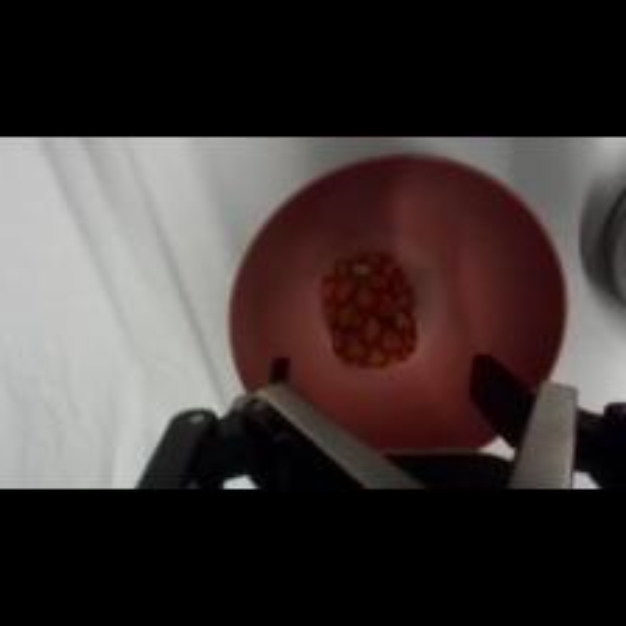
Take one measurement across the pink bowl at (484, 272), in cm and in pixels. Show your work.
Physical size ≈ 16.6 cm
Opposite edges: (261, 234), (551, 366)
Apparent size = √((551 - 261)² + (366 - 234)²) = 319 px
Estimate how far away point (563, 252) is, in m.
0.217
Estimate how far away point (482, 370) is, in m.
0.135
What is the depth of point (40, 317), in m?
0.244
